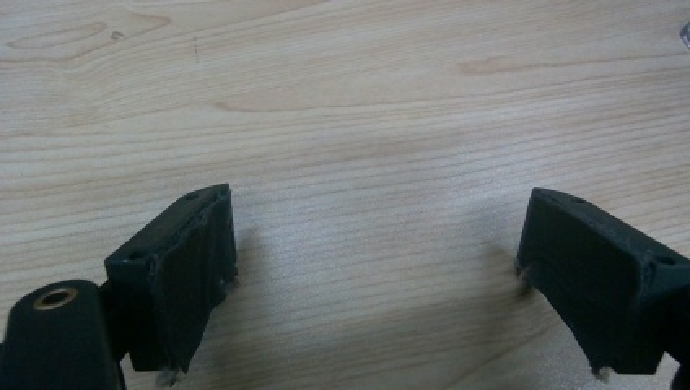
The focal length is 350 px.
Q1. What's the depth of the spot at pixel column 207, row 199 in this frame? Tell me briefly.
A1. Around 8.0 centimeters.

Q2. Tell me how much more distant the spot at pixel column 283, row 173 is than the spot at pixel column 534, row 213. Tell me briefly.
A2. The spot at pixel column 283, row 173 is farther by 3.6 centimeters.

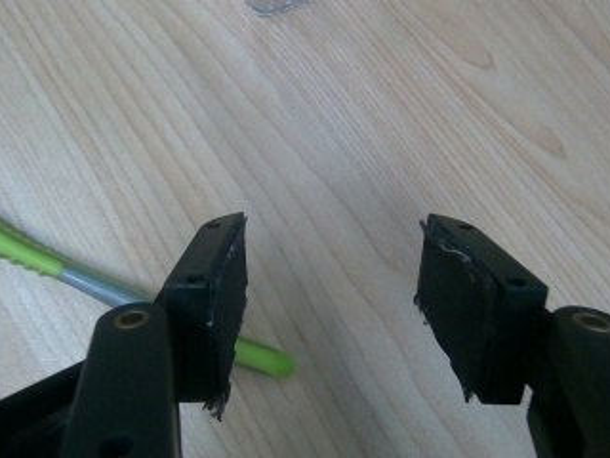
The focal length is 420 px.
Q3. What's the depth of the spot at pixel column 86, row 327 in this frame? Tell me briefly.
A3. Around 13.4 centimeters.

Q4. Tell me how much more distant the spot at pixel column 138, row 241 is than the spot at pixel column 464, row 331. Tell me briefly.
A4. The spot at pixel column 138, row 241 is farther by 6.1 centimeters.

